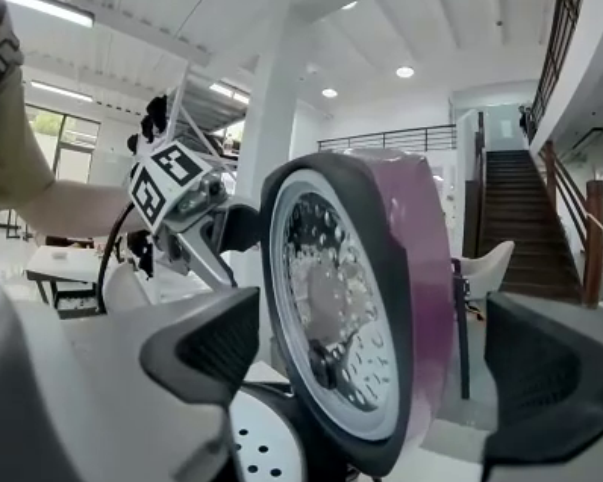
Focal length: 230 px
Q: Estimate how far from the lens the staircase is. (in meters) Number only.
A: 2.27
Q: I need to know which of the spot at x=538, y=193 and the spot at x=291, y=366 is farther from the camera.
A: spot at x=538, y=193
